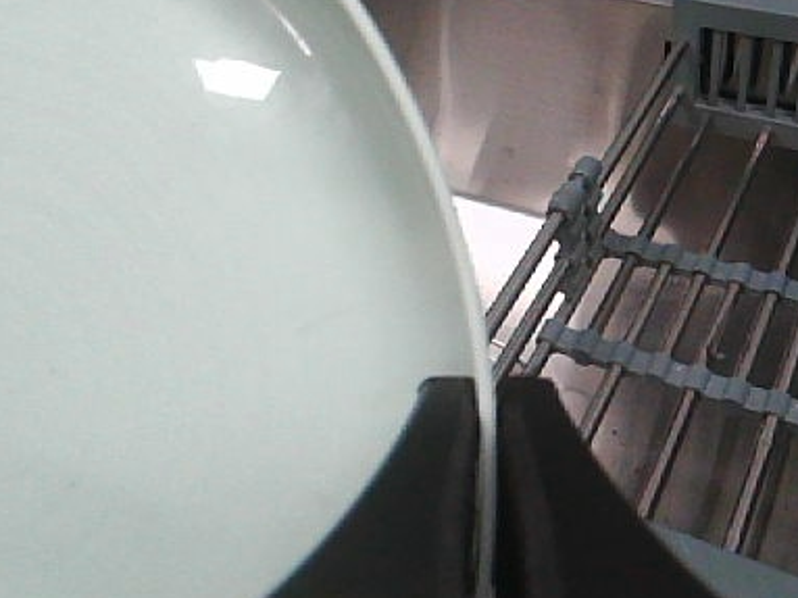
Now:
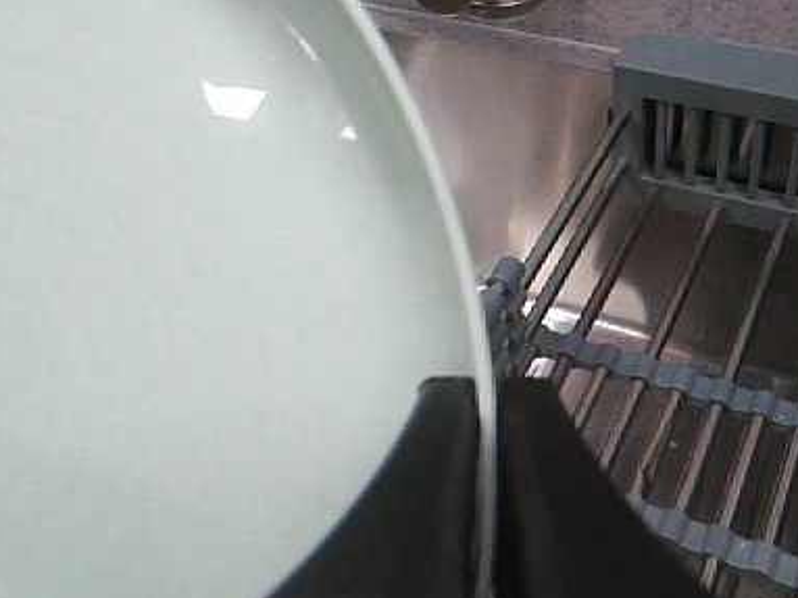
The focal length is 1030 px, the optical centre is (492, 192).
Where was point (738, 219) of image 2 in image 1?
[785, 142]
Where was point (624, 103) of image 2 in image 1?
[682, 33]
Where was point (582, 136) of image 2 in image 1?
[640, 68]
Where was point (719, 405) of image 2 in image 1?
[774, 294]
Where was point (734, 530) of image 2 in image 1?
[791, 394]
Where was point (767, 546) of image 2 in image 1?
out of view
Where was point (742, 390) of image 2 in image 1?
[795, 282]
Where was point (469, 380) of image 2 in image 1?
on the gripper
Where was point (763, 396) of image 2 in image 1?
out of view
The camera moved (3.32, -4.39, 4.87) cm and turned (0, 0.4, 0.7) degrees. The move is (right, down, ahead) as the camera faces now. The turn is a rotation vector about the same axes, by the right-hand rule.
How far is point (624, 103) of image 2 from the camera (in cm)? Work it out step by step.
Same point in image 1: (682, 33)
Lens distortion: small
With the camera's turn undone = (682, 33) rotated by (0, -0.4, -0.7) degrees = (673, 31)
Parallax in y = 31 - 103 = -72 px
Pixels from centre = 31 - 192 = -161 px
Depth = (focal length * move down - pixels from centre * move ahead) / parallax = (1030 * (-4.39) - (-161) * 4.87) / (-72) = (-4521.7 - (-784.07)) / (-72) = -3737.63 / (-72) = 51.9 cm
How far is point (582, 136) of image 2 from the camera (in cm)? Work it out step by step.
Same point in image 1: (640, 68)
Lens distortion: small
With the camera's turn undone = (640, 68) rotated by (0, -0.4, -0.7) degrees = (631, 66)
Parallax in y = 66 - 136 = -70 px
Pixels from centre = 66 - 192 = -126 px
Depth = (focal length * move down - pixels from centre * move ahead) / parallax = (1030 * (-4.39) - (-126) * 4.87) / (-70) = (-4521.7 - (-613.62)) / (-70) = -3908.08 / (-70) = 55.8 cm
